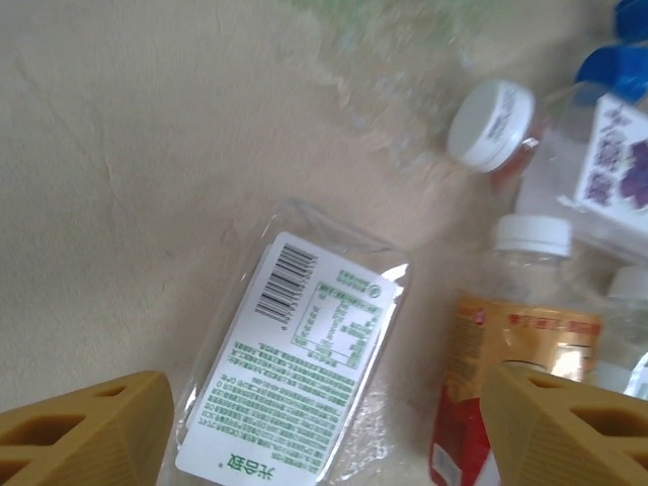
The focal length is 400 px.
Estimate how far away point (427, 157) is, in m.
0.204
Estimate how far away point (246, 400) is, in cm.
14.4
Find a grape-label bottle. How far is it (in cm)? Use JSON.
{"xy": [623, 152], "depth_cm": 17.7}
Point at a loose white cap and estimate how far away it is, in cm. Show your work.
Location: (491, 124)
Edges: (469, 167), (511, 82)
Apparent size = √((511 − 469)² + (167 − 82)²) = 95 px
Real size ≈ 4.0 cm
Distance = focal length × real size ÷ apparent size = 400 × 4.0 ÷ 95 = 16.8 cm
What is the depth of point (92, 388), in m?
0.081
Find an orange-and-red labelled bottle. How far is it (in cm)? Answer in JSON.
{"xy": [516, 344], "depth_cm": 15.4}
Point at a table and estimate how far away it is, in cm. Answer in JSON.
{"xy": [122, 152], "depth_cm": 17.6}
